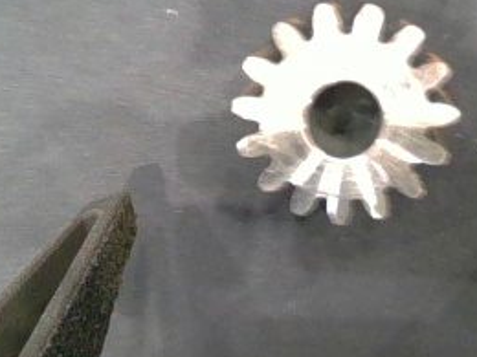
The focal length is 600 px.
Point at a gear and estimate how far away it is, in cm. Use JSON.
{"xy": [343, 112], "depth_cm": 12.4}
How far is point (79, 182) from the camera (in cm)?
14.9
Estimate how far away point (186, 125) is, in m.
0.141
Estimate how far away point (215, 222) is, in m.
0.150
